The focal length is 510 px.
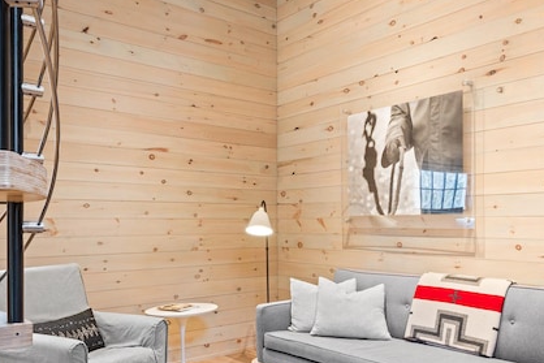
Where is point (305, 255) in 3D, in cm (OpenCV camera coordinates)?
(30, 67, 455)

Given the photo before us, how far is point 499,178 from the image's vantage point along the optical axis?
307 centimetres

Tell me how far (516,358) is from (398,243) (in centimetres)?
129

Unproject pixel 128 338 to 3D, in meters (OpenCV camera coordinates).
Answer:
(-0.92, 1.01, 3.31)

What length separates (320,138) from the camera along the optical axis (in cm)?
447

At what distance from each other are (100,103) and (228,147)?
113cm

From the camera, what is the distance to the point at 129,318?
338 cm

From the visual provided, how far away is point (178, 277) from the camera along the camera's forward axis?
4273 millimetres

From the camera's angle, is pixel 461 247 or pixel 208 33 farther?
pixel 208 33

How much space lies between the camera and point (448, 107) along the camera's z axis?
337 cm

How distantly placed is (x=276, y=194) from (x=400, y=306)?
1957 mm

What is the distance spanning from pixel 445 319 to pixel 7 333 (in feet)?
8.80

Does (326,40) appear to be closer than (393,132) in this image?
No

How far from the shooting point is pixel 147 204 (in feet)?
13.7

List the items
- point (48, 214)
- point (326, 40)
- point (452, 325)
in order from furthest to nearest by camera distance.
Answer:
point (326, 40) → point (48, 214) → point (452, 325)

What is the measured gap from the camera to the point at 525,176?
293 cm

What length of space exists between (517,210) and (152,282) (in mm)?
2776

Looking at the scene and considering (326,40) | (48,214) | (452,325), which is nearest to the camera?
(452,325)

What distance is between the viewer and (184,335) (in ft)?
13.0

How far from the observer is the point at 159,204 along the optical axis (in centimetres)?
422

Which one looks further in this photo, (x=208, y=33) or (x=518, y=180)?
(x=208, y=33)

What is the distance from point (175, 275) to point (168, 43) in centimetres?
191

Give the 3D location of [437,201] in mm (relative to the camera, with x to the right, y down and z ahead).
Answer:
(1137, 133, 3405)
